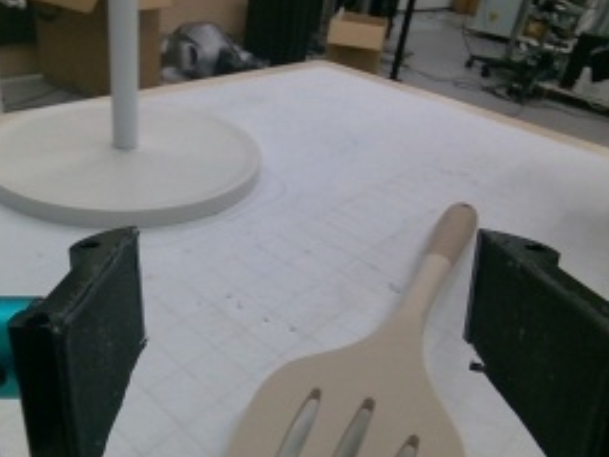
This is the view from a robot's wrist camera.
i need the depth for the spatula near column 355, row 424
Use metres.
0.199 m
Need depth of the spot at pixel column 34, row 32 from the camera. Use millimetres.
2318 mm
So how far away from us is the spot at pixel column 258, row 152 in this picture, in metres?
0.413 m
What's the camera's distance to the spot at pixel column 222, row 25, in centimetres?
321.9 cm
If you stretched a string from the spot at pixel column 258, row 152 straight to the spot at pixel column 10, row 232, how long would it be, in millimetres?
192 mm
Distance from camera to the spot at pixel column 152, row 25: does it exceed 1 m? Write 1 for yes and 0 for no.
1
